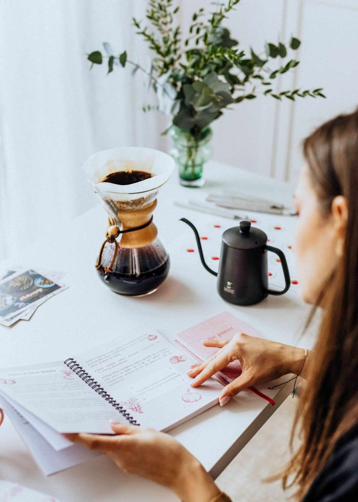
Q1. In this picture, how far from the camera is the glass chemex coffee maker at pixel (130, 217)? Report lengths in centimeters. Roughly is fine. Just the number.
A1. 108

Q2. What is the distance between the camera and the black gooseneck kettle at pixel (244, 265)? Report lengths in centimeters. Roughly is fine. Just the number.
A2. 109

Q3. How far do you reckon the white pen at pixel (247, 205) is from the spot at pixel (226, 257)? Report lengths in centimeters. Roughly is fine. Just the number.
A3. 28

Q4. Determine whether the printed notebook page at pixel (149, 379) is positioned farther from the camera than the white paper coffee filter at pixel (128, 163).
A4. Nope.

Q5. From where this photo was taken, how far away is the white pen at pixel (247, 205)? Report lengths in centimeters. Roughly is fine. Just the number.
A5. 135

Q6. How far away from the viewer does the spot at pixel (37, 108) sit? Report lengths in centimeters. Roughly is fine. Just the number.
A6. 151

Q7. distance the white paper coffee filter at pixel (128, 163) and the glass chemex coffee maker at pixel (130, 217)
Report lengths in centimeters. Roughly is fine. Just the number.
A7. 11

Q8. Can you estimate how far the printed notebook page at pixel (149, 379) is from the black gooseneck kettle at pixel (244, 265)? Report lengths in centimeters. Roughly is fine. Just the number.
A8. 22

